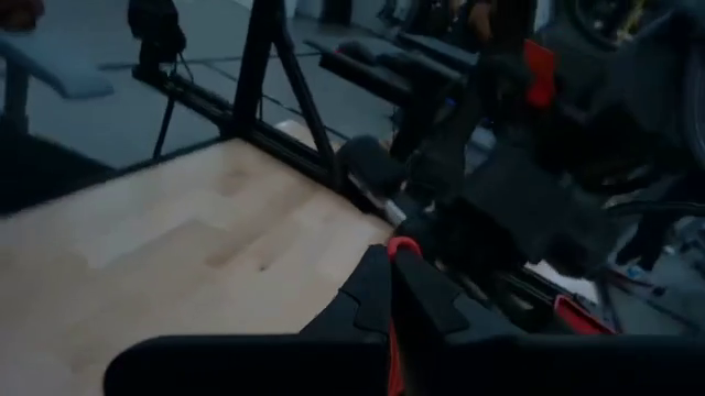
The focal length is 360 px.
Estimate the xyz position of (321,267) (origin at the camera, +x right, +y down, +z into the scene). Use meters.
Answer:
(-0.047, 0.092, 0.480)

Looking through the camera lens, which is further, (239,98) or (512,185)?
(239,98)

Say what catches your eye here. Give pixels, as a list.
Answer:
- red wire (399, 244)

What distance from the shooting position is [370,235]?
1.893 feet

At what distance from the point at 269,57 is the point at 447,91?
17.88 inches

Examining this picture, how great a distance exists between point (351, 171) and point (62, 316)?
30.5cm

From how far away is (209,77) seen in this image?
2723 millimetres

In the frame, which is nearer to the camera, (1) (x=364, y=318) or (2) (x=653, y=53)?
(1) (x=364, y=318)

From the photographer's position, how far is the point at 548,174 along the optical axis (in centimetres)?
15.6

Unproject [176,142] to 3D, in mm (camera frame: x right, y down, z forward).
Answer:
(-304, -96, 602)

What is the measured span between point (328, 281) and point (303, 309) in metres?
0.061

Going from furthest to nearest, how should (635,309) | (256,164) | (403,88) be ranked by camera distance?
1. (635,309)
2. (403,88)
3. (256,164)

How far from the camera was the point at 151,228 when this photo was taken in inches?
17.07

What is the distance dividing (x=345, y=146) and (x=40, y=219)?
1.271 feet

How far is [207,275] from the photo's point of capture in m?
0.408

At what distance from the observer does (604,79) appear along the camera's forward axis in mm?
168

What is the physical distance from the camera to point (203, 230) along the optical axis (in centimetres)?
46.2

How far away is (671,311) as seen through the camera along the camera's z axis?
2.255 meters
